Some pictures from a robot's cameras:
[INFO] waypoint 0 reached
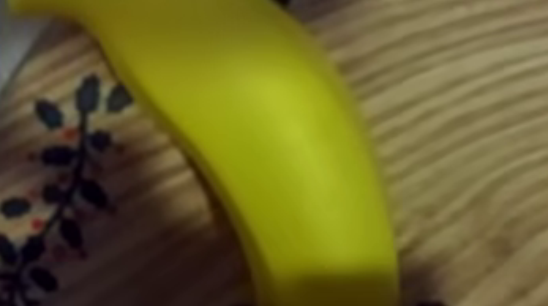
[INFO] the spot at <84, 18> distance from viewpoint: 112 mm.
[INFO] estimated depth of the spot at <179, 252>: 148 mm.
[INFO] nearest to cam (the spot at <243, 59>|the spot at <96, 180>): The spot at <243, 59>.
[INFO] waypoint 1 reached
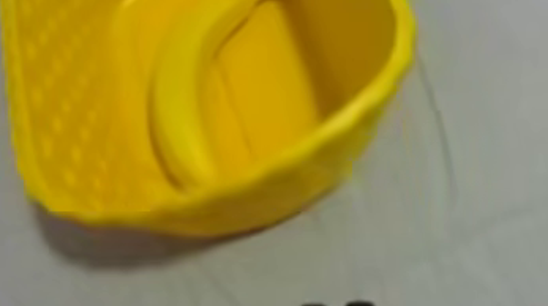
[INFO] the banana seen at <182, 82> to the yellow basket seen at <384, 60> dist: 150 mm.
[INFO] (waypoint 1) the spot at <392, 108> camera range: 371 mm.
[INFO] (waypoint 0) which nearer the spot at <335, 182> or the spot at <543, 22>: The spot at <335, 182>.
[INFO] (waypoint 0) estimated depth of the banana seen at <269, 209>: 112 mm.
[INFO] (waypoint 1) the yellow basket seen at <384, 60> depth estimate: 273 mm.
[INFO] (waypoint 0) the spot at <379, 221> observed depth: 117 mm.
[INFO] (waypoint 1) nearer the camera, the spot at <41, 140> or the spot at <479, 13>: The spot at <41, 140>.
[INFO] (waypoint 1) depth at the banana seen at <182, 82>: 378 mm.
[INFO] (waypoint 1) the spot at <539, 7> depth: 380 mm.
